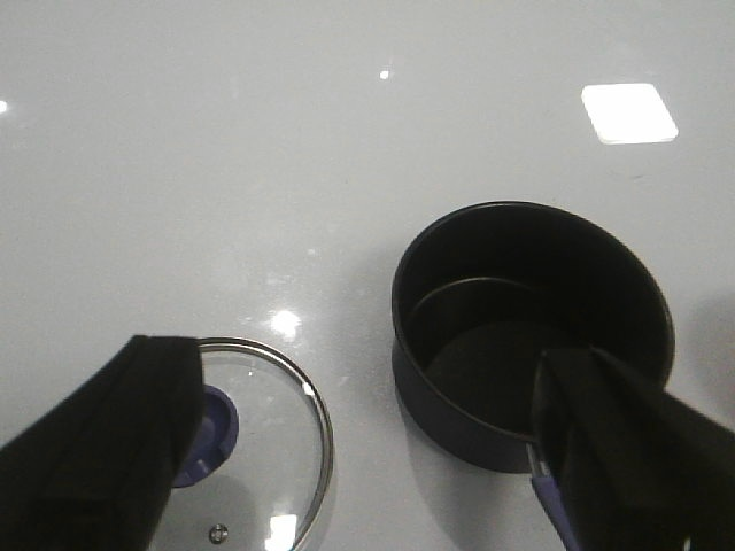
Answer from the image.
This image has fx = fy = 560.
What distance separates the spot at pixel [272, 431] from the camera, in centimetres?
I'd estimate 38.4 centimetres.

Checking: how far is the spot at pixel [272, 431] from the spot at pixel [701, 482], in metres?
roughly 0.345 metres

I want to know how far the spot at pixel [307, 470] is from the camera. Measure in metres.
Approximately 0.369 metres.

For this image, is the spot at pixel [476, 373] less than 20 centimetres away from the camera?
No

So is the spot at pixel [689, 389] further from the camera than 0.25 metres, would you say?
Yes

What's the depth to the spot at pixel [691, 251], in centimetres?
About 48.2 centimetres from the camera.

